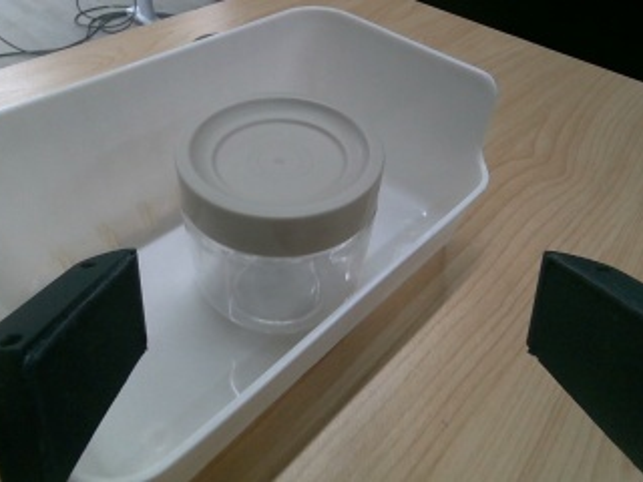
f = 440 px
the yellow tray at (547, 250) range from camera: Can't see any yellow tray.
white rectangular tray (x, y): (57, 169)
